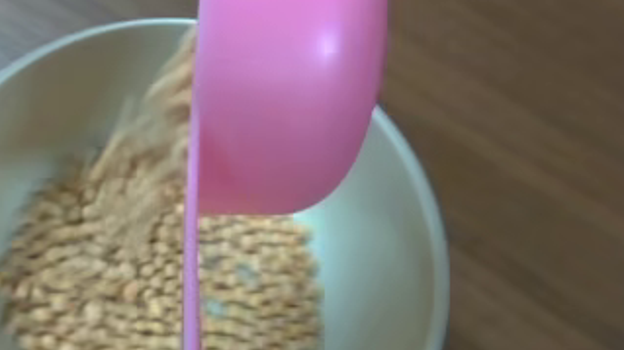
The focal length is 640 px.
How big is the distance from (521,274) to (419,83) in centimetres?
11.2

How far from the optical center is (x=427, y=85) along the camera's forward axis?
361mm

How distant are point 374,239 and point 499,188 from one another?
0.129 metres

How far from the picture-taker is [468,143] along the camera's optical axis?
0.350m

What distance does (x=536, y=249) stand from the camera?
33.2 cm

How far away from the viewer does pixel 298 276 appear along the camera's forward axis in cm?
25.4

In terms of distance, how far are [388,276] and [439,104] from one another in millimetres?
156

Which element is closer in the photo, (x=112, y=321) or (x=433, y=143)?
(x=112, y=321)

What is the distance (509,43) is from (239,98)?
316 mm

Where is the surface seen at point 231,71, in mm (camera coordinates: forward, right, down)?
(96, -12, -16)

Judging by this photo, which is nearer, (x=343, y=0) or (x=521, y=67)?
(x=343, y=0)

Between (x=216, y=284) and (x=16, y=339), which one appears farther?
(x=216, y=284)

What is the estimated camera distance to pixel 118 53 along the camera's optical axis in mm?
226

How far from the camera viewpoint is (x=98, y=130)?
9.69 inches

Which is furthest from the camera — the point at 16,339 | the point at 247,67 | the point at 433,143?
the point at 433,143

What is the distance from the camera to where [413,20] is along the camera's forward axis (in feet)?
1.242

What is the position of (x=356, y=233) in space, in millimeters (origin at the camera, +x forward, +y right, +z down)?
(245, 16, 22)

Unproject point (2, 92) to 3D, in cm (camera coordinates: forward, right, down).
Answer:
(20.5, -10.6, -2.9)

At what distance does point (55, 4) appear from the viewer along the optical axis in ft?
1.115

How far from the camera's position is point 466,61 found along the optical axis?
0.373m

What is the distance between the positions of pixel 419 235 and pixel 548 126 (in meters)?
0.182

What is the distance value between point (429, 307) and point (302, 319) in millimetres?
64

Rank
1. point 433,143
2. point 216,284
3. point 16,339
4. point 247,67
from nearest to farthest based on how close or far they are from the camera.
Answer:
point 247,67, point 16,339, point 216,284, point 433,143
